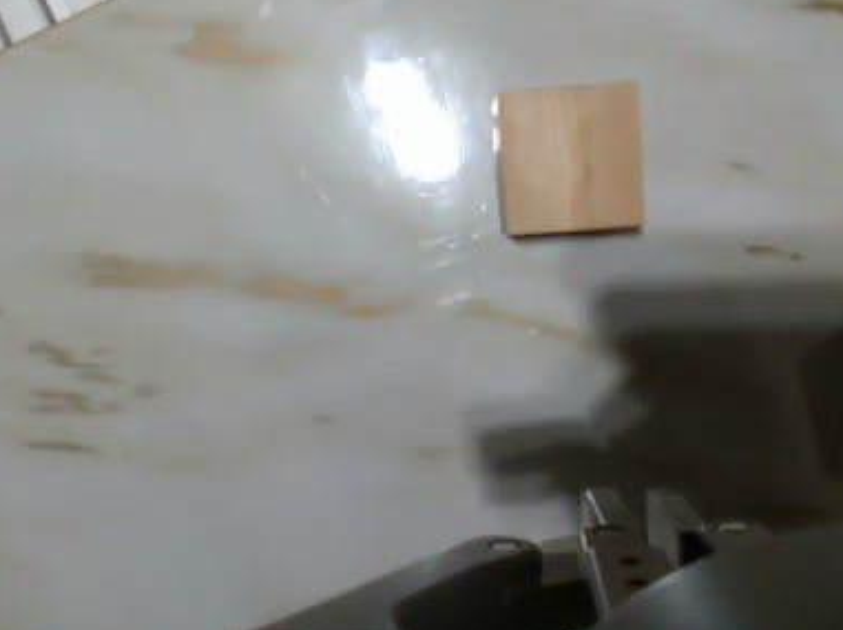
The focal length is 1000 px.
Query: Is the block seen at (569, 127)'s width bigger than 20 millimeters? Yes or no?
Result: yes
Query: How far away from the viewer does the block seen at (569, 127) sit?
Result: 34.3 centimeters
